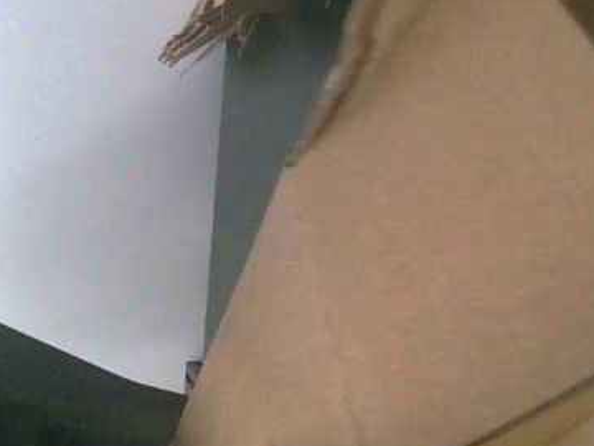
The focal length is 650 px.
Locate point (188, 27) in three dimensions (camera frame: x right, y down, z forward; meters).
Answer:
(-0.083, -0.148, 0.507)

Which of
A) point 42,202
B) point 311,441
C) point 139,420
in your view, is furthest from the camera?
point 42,202

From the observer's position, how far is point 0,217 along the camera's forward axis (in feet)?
2.177

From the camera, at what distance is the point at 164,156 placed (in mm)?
717

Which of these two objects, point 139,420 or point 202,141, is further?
point 202,141

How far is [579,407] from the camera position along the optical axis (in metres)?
0.177

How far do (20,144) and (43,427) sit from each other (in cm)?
57.5

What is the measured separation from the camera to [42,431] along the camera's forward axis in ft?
0.506

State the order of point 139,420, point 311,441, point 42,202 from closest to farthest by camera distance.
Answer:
point 311,441 → point 139,420 → point 42,202

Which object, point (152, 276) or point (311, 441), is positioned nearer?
point (311, 441)

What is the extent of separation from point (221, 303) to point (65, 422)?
46.7 centimetres

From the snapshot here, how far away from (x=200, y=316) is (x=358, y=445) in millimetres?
688

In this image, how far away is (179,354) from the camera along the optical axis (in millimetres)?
736

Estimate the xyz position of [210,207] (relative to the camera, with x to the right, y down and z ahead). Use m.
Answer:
(-0.099, -0.017, 0.738)

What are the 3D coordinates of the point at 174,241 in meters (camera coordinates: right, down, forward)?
(-0.138, 0.022, 0.726)

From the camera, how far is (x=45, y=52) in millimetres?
673

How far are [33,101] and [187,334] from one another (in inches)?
11.78

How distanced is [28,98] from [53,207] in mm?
113

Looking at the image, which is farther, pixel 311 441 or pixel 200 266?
pixel 200 266

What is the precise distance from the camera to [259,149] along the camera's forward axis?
514 mm

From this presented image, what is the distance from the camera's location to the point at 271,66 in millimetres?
499

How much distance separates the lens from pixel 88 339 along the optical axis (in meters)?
0.700

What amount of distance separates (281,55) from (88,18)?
0.307 m
